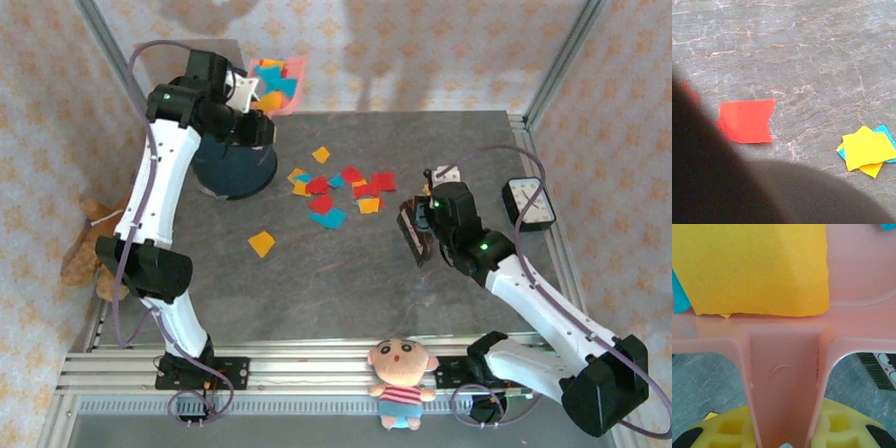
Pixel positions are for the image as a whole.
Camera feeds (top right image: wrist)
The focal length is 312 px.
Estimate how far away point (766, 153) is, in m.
0.344
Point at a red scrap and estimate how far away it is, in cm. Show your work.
Pixel: (746, 120)
Endpoints: (716, 121), (769, 121)
Span in pixels = 769 - 716 = 53 px
Actual span ≈ 6.3 cm
Distance from the camera = focal length × actual span / span in pixels = 312 × 6.3 / 53 = 37.1 cm
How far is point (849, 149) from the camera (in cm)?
33.6
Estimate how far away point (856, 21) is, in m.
0.453
